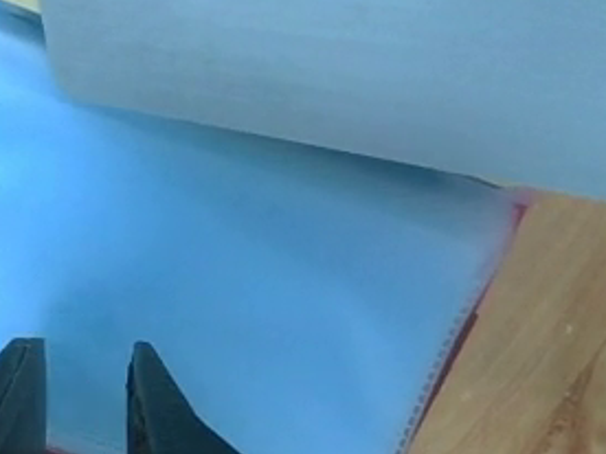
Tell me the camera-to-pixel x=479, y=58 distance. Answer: 10.1 centimeters
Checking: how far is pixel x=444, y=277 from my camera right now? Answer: 15.9 centimeters
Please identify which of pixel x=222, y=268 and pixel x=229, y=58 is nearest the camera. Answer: pixel x=229, y=58
